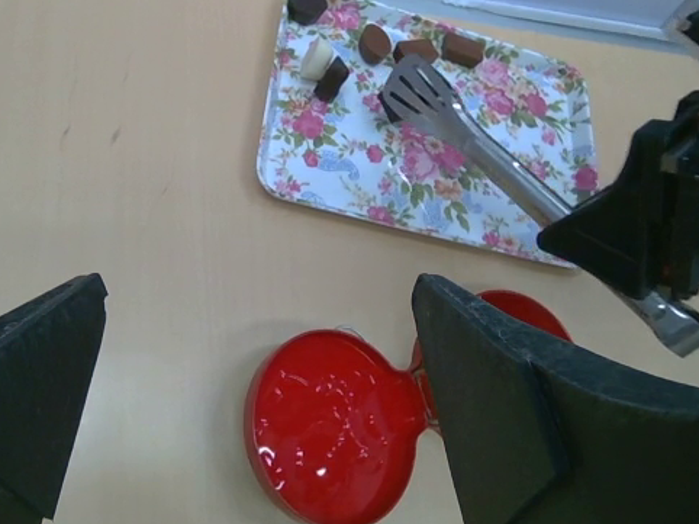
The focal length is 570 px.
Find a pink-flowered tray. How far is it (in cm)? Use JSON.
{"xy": [337, 157], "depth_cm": 43.6}
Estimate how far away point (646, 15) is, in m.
0.61
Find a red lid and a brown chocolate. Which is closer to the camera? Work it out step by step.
Red lid: pixel (332, 417), depth ≈ 33.9 cm
Brown chocolate: pixel (458, 48), depth ≈ 50.0 cm
Compare the depths: 33.9 < 50.0
Answer: red lid
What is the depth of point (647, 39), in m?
0.62
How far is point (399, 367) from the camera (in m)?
0.39
